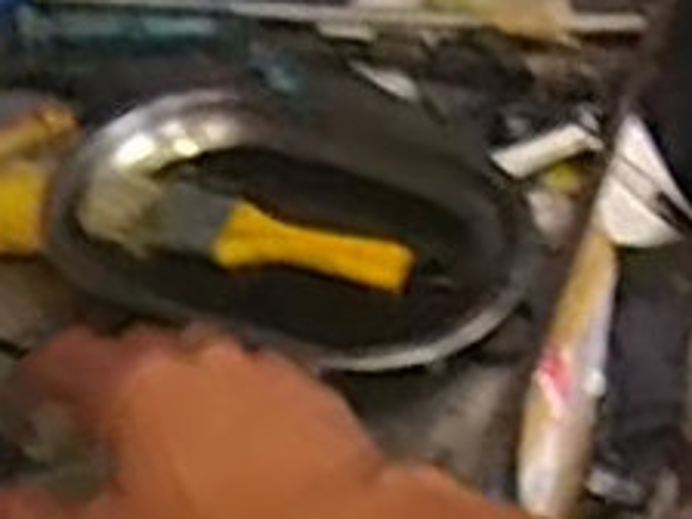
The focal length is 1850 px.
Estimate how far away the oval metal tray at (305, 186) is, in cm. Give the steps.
Endpoints: (68, 154), (530, 291)
Actual span ≈ 21.9 cm
Span in the image = sqrt((530 - 68)^2 + (291 - 154)^2) = 482 px
Depth = focal length * actual span / span in the image = 1850 * 21.9 / 482 = 84.1 cm
